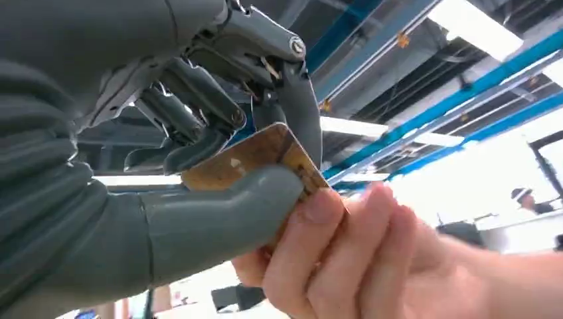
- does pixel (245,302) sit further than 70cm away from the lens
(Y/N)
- N.
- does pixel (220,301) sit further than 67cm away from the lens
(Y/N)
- N.
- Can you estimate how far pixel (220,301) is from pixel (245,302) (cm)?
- 7.9cm.
